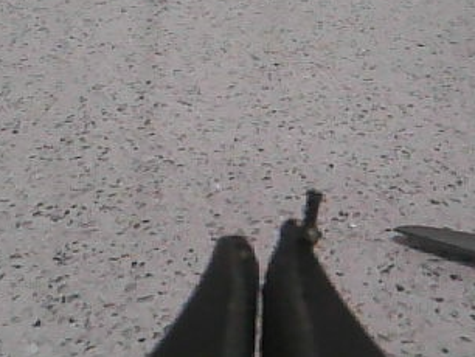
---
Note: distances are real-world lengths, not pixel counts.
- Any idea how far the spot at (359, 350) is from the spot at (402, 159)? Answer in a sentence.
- The estimated distance from the spot at (402, 159) to the spot at (359, 350) is 19.4 centimeters.
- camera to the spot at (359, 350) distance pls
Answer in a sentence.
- Measured from the camera, the spot at (359, 350) is 8.5 centimeters away.
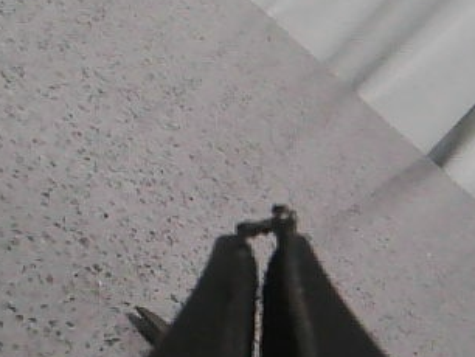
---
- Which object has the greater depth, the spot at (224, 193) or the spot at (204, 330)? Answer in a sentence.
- Between the spot at (224, 193) and the spot at (204, 330), the more distant from the lens is the spot at (224, 193).
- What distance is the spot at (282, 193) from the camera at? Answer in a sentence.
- Along the camera's viewing axis, the spot at (282, 193) is 39.1 centimeters out.
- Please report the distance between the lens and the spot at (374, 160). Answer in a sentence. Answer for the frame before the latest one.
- Seen from the camera, the spot at (374, 160) lies at a depth of 26.9 centimeters.
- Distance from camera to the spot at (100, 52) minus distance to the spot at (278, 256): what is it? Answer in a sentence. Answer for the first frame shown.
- The depth of the spot at (100, 52) minus the depth of the spot at (278, 256) comes out to 21.7 centimeters.
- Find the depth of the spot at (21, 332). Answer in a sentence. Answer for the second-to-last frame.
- The estimated depth of the spot at (21, 332) from the camera is 20.0 centimeters.
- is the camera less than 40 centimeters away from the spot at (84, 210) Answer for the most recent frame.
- Yes
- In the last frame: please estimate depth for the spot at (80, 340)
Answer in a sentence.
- The camera is separated from the spot at (80, 340) by 22.1 centimeters.
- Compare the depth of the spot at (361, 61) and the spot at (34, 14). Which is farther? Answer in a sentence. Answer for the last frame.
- Between the spot at (34, 14) and the spot at (361, 61), the one that lies farther from the camera is the spot at (361, 61).
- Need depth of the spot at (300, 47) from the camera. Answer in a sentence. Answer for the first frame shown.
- The photo places the spot at (300, 47) at a depth of 33.8 centimeters.
